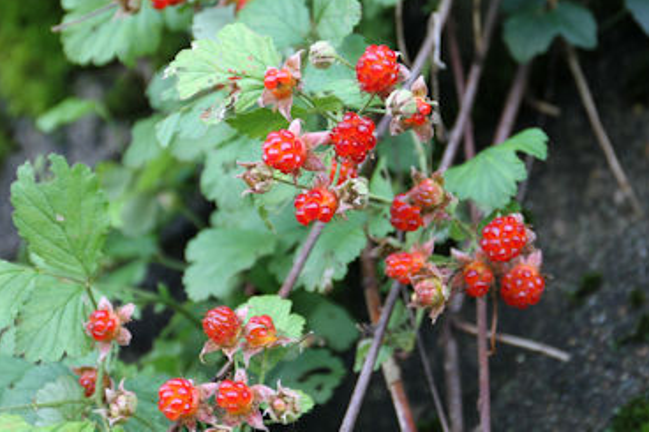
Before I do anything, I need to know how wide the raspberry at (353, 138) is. 11 millimetres
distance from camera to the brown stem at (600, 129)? 432 millimetres
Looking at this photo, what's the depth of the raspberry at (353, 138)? 324 millimetres
